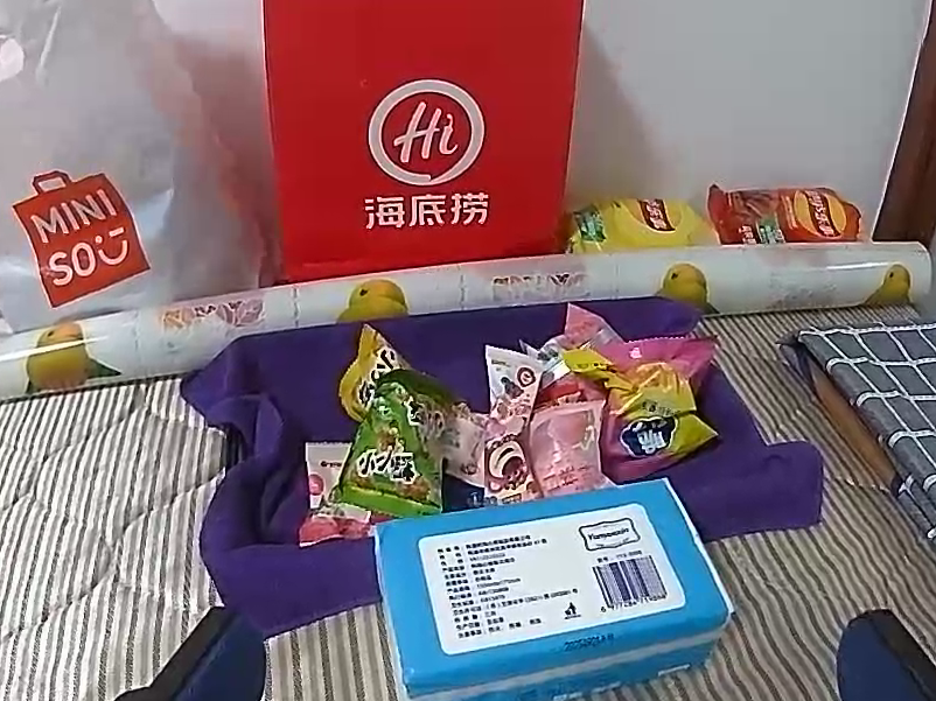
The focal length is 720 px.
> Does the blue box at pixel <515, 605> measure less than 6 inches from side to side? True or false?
true
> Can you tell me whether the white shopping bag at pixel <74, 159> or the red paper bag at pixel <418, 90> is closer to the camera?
The white shopping bag, it seems.
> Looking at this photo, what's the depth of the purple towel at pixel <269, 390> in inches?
I'd estimate 19.0 inches.
